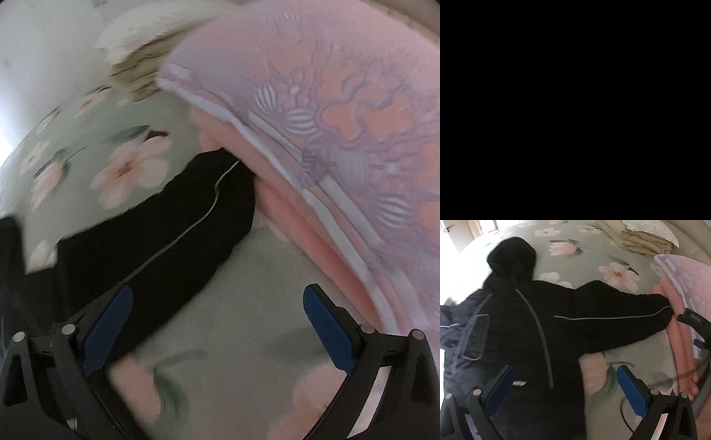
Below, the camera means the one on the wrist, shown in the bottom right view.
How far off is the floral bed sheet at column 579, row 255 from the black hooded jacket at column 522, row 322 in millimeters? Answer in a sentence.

The distance is about 463 mm.

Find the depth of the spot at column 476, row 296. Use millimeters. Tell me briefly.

363 mm from the camera.

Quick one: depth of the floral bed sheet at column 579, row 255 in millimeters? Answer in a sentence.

The camera is 556 mm from the floral bed sheet at column 579, row 255.

